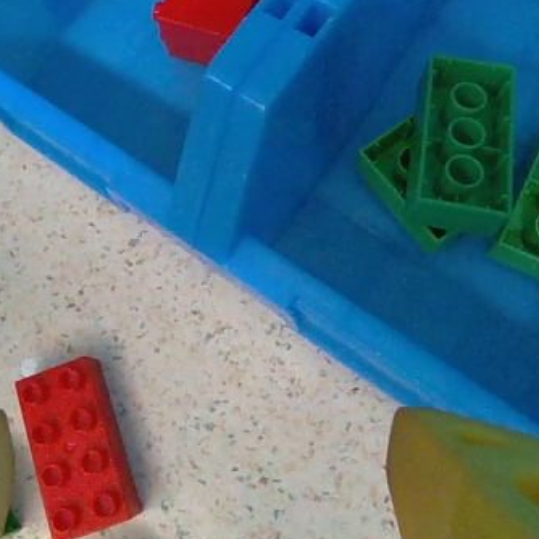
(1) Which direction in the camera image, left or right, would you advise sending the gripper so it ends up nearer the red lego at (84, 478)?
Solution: Left.
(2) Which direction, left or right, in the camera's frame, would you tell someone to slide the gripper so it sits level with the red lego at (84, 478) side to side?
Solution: Left.
